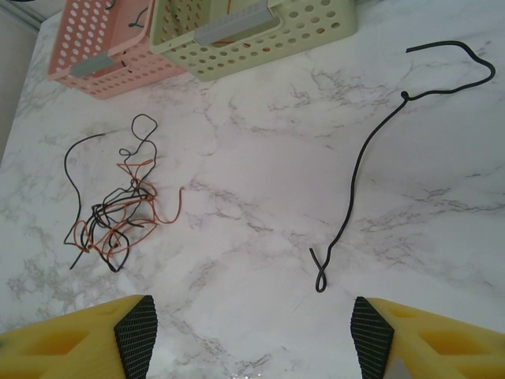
Is a small rightward camera yaw a good way to centre the pink basket near (102, 58)?
a: no
b: yes
Answer: a
Is it false that the pink basket near (102, 58) sits left of the photo's centre?
a: yes
b: no
Answer: b
